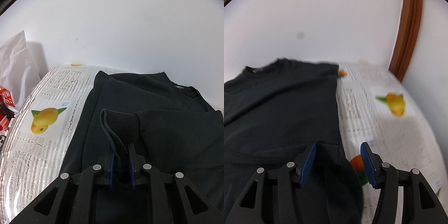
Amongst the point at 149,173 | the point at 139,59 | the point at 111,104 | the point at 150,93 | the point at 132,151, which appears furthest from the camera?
the point at 139,59

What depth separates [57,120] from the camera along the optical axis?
175mm

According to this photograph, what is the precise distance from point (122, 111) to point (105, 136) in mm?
60

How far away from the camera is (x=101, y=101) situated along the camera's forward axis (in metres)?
0.196

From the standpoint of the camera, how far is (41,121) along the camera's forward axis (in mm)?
167

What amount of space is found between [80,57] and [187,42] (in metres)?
0.356

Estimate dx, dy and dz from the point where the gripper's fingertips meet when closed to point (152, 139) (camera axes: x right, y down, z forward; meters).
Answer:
(0.049, -0.003, 0.016)

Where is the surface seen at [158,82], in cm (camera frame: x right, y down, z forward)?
(13.5, -9.0, 28.3)

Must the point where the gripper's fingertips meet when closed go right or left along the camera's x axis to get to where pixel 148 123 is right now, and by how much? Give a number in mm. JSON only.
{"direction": "right", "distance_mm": 48}

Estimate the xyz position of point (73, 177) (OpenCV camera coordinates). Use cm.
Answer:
(-3.1, 5.1, 6.8)

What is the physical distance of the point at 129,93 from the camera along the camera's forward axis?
0.719 feet

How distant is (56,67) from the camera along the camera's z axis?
1.002ft

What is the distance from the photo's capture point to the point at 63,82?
0.813 feet

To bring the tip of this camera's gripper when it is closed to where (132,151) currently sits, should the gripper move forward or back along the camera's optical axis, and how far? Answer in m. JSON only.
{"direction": "back", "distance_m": 0.034}

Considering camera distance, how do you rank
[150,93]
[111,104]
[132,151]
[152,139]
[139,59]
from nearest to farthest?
[132,151]
[152,139]
[111,104]
[150,93]
[139,59]

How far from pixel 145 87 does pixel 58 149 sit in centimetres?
24.1

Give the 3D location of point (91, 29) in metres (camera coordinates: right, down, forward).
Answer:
(-0.066, -0.244, 0.240)

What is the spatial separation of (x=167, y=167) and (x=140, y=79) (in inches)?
8.76

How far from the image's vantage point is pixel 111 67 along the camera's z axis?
328 mm

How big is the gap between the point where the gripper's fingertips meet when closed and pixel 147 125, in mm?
57

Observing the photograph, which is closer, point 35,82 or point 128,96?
point 128,96

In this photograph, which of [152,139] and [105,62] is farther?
[105,62]

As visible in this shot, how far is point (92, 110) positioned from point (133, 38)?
0.805 ft

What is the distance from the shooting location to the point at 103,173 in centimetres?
7.1

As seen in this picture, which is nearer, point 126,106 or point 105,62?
point 126,106

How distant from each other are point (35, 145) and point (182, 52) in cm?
45.1

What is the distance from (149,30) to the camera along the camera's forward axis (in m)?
0.227
